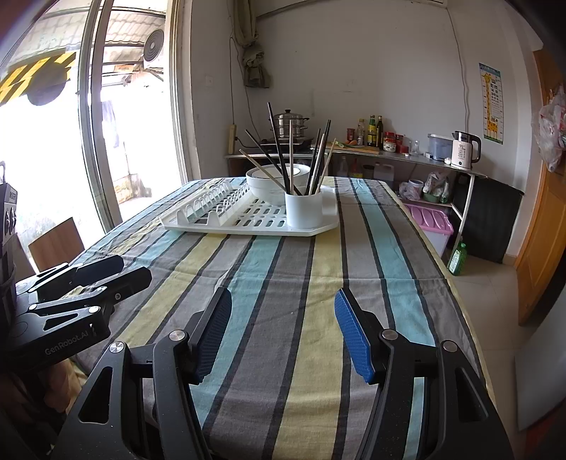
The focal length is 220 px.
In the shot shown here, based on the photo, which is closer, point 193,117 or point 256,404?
point 256,404

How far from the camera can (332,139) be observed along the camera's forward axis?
5.280 ft

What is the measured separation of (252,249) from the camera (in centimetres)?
35.1

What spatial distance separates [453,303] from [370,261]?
0.467 feet

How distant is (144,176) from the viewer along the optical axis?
9.275ft

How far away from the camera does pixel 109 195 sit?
2.804 feet

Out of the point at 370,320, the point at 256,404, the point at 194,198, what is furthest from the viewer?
the point at 194,198

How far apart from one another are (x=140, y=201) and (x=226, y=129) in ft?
8.058

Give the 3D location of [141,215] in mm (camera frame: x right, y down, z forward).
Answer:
(-405, -64, 538)

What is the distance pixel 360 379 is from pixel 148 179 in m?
3.547

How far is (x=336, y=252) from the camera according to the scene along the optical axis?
33.3cm

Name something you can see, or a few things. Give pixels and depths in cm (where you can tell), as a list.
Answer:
- white cup [304, 211]: 36.6 cm
- white dish rack tray [318, 230]: 35.9 cm
- white bowl [269, 184]
- pink-lidded bin [430, 219]: 122.7 cm

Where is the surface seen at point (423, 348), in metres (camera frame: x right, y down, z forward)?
(0.059, 0.045, 0.067)

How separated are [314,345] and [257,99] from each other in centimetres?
199.2

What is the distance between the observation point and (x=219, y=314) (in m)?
0.096

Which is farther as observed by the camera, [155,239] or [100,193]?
[100,193]

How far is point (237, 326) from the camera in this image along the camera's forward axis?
0.714 ft

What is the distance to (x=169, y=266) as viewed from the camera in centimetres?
31.6
